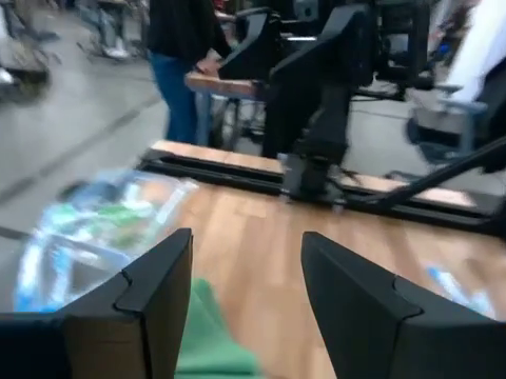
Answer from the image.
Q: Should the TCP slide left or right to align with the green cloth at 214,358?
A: left
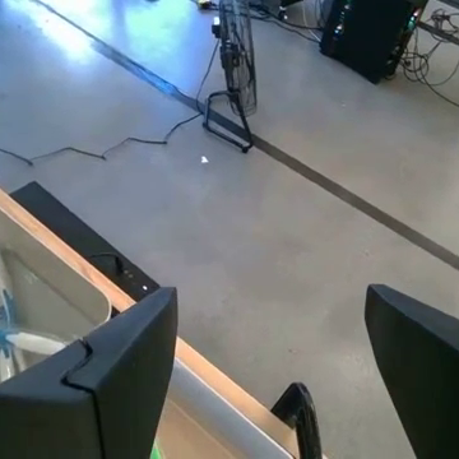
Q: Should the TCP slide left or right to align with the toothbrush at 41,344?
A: left
